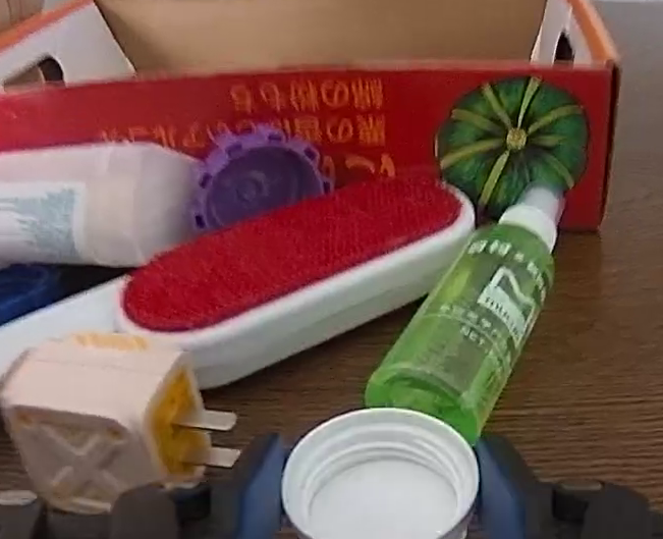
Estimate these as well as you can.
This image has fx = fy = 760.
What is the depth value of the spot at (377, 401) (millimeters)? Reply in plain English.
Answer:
That's 192 mm.
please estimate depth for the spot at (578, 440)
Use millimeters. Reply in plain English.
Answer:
197 mm.
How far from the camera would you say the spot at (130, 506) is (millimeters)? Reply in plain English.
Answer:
Around 90 mm.
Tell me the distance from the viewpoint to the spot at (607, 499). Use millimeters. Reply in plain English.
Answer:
Somewhere near 90 mm.
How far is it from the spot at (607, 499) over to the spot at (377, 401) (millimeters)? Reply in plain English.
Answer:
My estimate is 104 mm.
